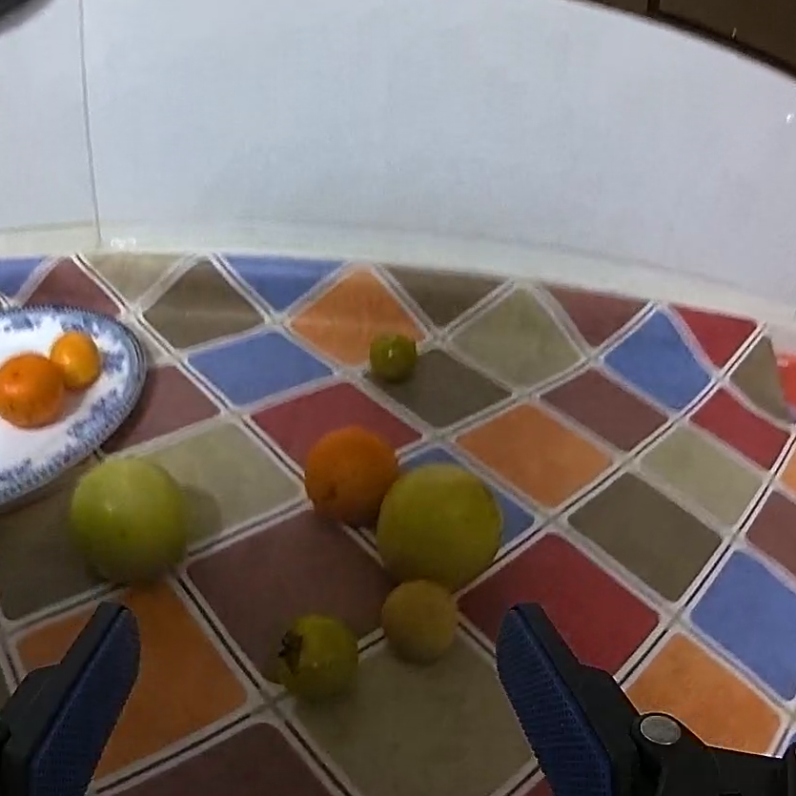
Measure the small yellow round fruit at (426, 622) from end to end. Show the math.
Physical size ≈ 2.7 cm
Edges: (381, 614), (456, 628)
Size in the image = √((456 - 381)² + (628 - 614)²) = 76 px
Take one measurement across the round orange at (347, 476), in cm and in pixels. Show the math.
Physical size ≈ 4.0 cm
Edges: (327, 517), (370, 431)
Size in the image = √((370 - 327)² + (517 - 431)²) = 96 px
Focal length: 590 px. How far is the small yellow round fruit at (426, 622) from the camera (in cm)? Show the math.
Distance = focal length · physical size / size in the image = 590 · 2.7 / 76 = 21.0 cm
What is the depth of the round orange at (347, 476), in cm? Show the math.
Distance = focal length · physical size / size in the image = 590 · 4.0 / 96 = 24.6 cm
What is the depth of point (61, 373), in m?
0.300
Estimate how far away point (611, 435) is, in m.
0.314
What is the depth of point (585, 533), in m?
0.253
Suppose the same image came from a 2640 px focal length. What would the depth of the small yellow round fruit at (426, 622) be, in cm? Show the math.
Distance = focal length · physical size / size in the image = 2640 · 2.7 / 76 = 93.8 cm
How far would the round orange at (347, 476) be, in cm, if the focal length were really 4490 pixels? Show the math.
Distance = focal length · physical size / size in the image = 4490 · 4.0 / 96 = 187.1 cm
